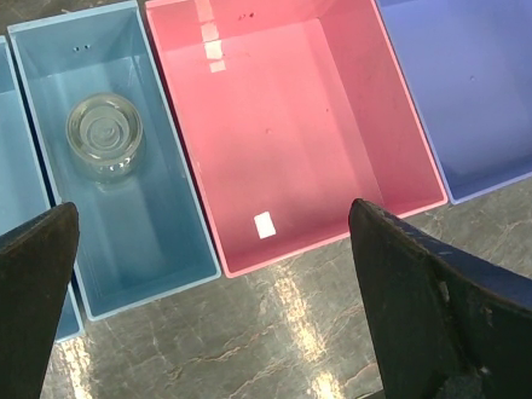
Say the purple bin at (502, 44) is blown leftward. Does it drift toward the middle or the edge of the image?
the middle

To make the centring error on the purple bin at (502, 44) worse, should the camera be rotated left or right?
left

